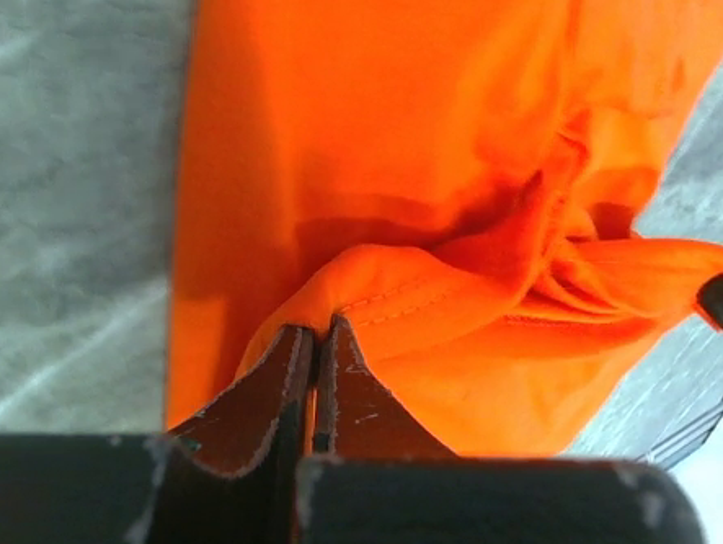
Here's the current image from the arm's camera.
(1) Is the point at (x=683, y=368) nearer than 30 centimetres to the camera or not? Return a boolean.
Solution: False
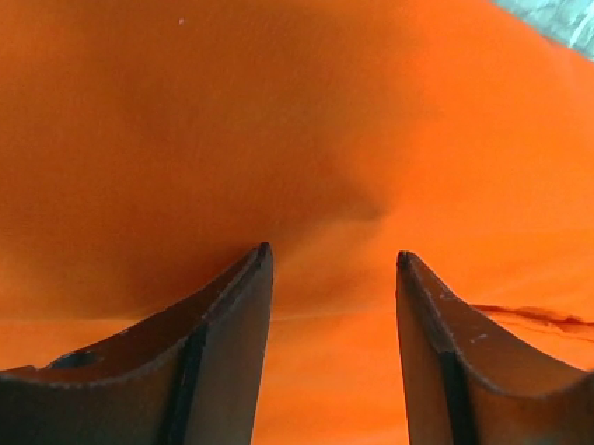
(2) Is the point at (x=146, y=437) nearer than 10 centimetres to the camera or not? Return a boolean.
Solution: True
